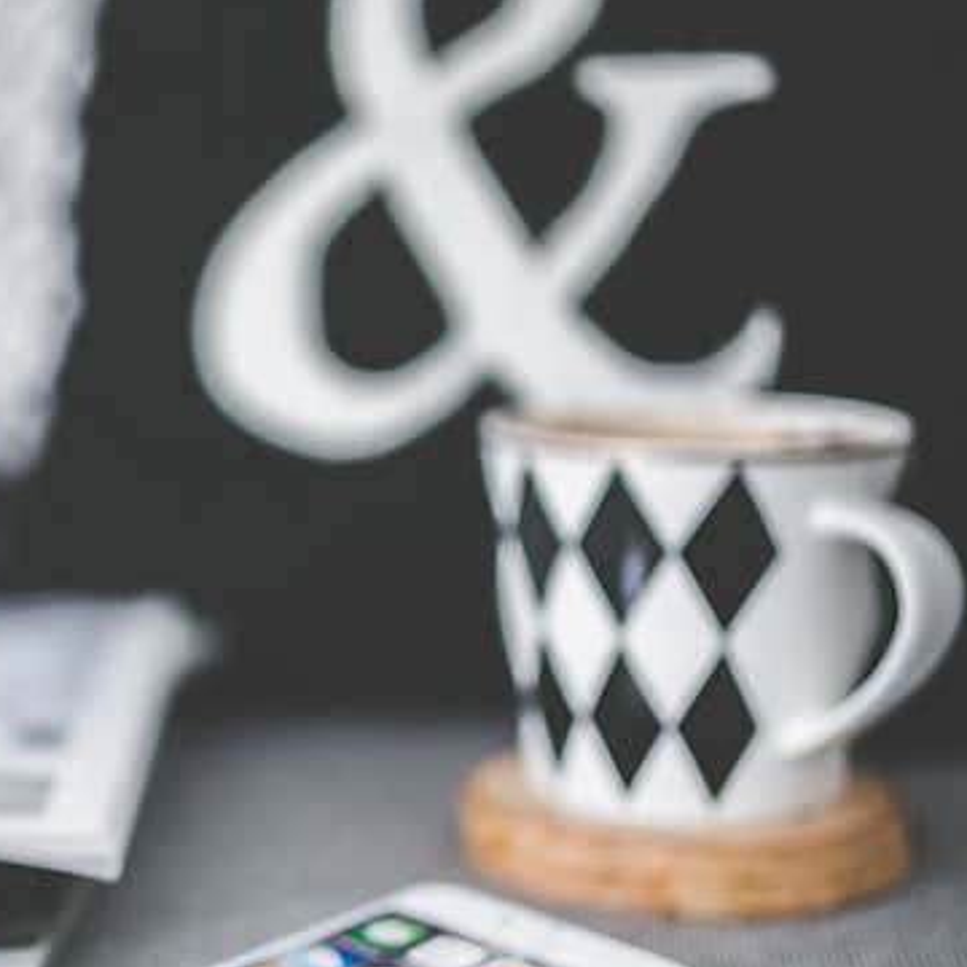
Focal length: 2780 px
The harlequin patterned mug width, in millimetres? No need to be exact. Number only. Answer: 83
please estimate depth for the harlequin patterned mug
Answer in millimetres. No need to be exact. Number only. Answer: 519
